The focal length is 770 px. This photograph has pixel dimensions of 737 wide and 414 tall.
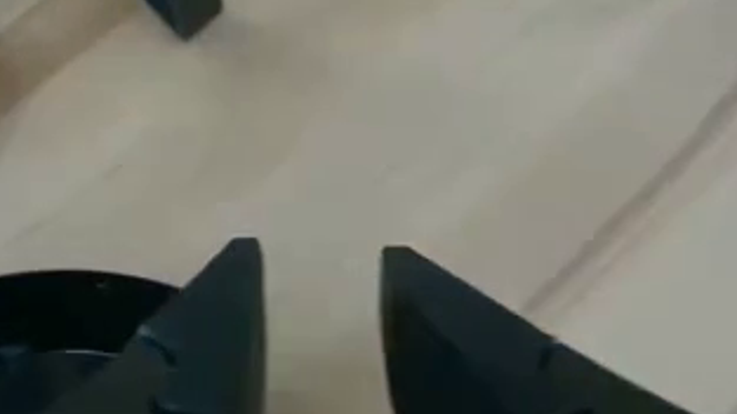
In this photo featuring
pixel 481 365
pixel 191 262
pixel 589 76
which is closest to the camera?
pixel 481 365

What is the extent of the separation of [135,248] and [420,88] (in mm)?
95

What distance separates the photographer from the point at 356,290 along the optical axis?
217 millimetres

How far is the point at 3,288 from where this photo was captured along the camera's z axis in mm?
183

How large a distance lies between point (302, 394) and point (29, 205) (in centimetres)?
9.4

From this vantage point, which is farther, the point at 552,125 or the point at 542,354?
the point at 552,125

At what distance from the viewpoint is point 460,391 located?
0.259ft

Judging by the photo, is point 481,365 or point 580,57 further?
point 580,57

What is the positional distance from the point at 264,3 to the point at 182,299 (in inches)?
6.26

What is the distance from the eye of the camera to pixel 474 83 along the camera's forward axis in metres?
0.229

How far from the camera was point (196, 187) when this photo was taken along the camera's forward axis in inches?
8.49

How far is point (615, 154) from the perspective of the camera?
23.0 centimetres

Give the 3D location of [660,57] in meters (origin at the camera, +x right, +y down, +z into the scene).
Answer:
(0.085, -0.045, 0.236)

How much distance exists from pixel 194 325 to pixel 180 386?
0.013 metres

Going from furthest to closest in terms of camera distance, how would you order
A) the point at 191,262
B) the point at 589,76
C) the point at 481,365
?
the point at 589,76, the point at 191,262, the point at 481,365

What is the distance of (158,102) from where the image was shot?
217 mm

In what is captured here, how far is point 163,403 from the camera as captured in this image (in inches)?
2.44

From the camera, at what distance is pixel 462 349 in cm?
7.8

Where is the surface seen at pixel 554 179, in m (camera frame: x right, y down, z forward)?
(0.052, -0.008, 0.227)

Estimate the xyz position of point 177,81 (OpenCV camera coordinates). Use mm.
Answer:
(-57, -37, 219)

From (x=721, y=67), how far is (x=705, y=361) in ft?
0.279

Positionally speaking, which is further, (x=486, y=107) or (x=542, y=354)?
(x=486, y=107)
